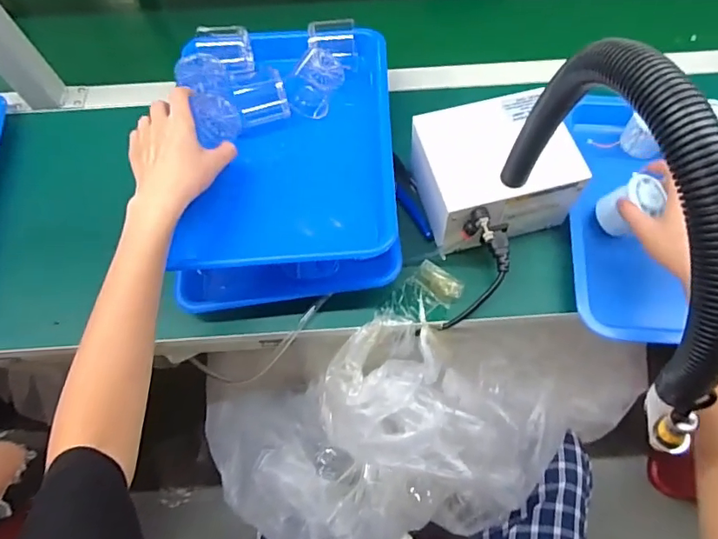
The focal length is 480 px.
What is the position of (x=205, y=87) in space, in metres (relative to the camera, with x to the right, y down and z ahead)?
(-0.172, -0.205, 0.559)

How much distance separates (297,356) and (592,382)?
17.07 inches

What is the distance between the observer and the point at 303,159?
567mm

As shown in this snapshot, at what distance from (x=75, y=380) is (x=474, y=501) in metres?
0.506

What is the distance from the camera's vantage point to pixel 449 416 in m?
0.533

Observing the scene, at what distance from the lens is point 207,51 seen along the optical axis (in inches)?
22.57

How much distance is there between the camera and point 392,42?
117.1cm

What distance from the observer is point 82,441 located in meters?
0.380

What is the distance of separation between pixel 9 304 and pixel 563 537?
804 millimetres

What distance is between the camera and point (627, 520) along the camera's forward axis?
1.154 meters

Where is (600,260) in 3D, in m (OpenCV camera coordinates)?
(0.288, -0.011, 0.558)

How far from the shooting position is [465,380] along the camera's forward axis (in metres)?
0.631

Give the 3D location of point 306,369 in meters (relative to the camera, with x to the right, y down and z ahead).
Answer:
(-0.074, 0.143, 0.695)

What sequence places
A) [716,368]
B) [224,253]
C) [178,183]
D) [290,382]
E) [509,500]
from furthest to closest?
[290,382] → [509,500] → [224,253] → [178,183] → [716,368]

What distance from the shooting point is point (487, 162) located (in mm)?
498

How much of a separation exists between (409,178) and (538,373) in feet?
1.079

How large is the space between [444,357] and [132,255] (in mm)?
352

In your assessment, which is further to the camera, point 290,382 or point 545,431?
point 290,382

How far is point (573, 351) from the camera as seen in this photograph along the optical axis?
2.233 feet

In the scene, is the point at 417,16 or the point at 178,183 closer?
the point at 178,183

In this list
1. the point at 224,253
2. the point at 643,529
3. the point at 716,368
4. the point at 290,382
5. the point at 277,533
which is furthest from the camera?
the point at 643,529

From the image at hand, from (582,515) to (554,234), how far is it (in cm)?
39.5

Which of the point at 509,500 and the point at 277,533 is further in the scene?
the point at 509,500
